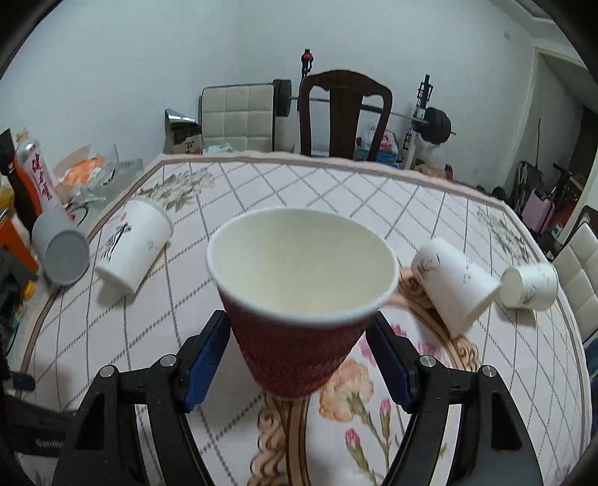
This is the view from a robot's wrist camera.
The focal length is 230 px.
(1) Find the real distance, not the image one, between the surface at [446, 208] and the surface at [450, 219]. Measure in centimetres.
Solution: 3.8 cm
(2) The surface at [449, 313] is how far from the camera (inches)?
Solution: 6.9 in
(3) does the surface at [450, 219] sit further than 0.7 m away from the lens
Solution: No
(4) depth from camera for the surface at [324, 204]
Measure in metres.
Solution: 0.322 m
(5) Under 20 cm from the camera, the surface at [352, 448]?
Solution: Yes
